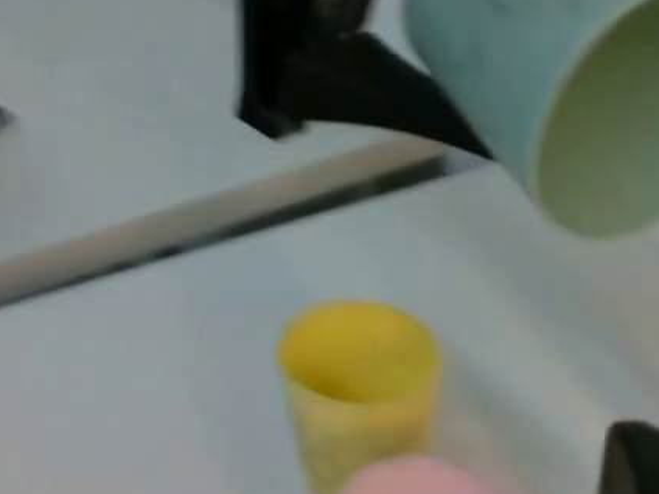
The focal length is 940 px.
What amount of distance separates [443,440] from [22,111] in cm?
54.9

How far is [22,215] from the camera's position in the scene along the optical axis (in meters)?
0.727

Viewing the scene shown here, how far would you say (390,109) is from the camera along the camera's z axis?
0.960ft

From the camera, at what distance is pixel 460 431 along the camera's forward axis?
1.756 feet

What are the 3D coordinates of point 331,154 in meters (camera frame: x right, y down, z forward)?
(0.002, -0.083, 0.847)

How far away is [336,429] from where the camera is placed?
437mm

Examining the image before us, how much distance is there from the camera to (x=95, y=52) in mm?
1011

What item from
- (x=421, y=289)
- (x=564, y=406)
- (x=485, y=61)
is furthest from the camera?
(x=421, y=289)

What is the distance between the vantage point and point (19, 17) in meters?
1.088

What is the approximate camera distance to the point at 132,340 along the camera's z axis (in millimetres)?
593

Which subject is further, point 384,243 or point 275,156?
point 275,156

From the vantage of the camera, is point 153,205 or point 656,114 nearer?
point 656,114

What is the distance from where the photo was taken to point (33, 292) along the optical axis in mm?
706

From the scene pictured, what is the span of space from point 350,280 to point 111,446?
0.211m

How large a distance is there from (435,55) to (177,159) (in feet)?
1.863

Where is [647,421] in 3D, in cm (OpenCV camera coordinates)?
(18.4, 10.1, 54.8)

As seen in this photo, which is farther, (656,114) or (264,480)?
(264,480)

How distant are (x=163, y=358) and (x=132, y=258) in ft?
0.624

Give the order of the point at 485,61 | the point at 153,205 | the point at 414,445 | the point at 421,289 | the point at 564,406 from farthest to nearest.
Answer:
the point at 153,205, the point at 421,289, the point at 564,406, the point at 414,445, the point at 485,61

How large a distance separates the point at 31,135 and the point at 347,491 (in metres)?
0.563

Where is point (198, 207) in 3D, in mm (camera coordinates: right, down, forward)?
(-108, -33, 774)

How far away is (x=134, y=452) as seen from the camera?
1.686ft

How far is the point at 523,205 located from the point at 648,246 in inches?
4.04
